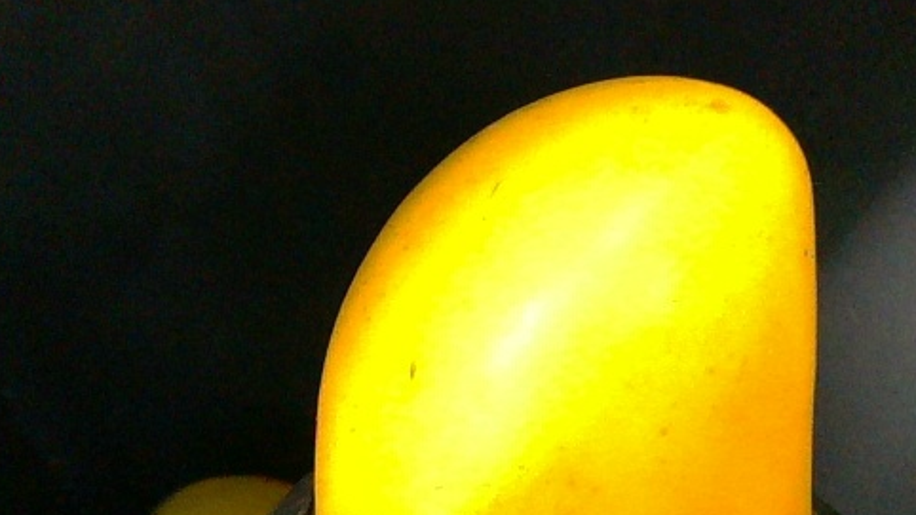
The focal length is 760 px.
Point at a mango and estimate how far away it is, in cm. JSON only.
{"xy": [578, 443], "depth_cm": 6.6}
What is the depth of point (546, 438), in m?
0.066
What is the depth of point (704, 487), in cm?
6.9
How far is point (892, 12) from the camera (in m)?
0.222
